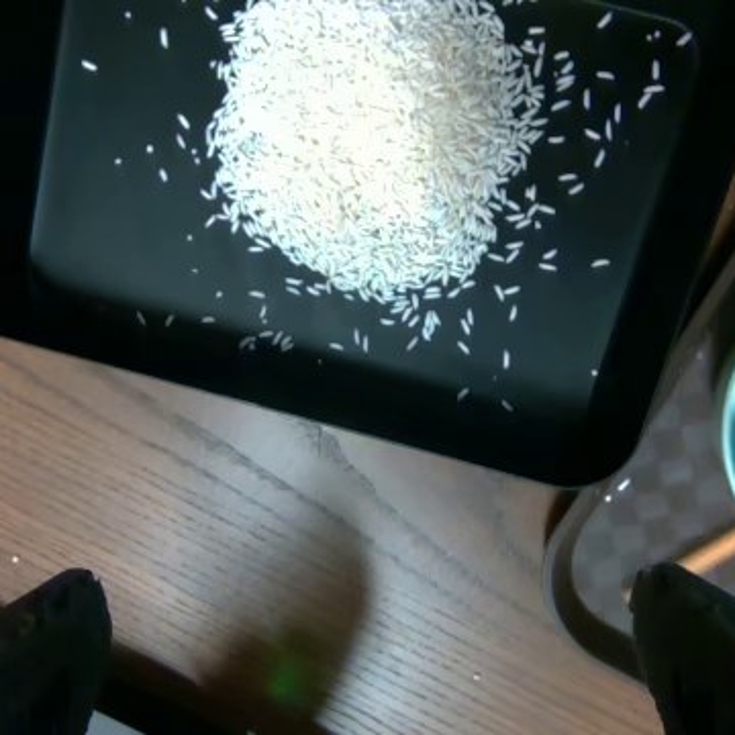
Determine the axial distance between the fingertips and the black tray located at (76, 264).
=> 20.5 cm
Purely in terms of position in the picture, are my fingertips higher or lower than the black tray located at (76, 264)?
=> lower
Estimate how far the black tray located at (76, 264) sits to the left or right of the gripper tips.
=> left by 12.4 cm
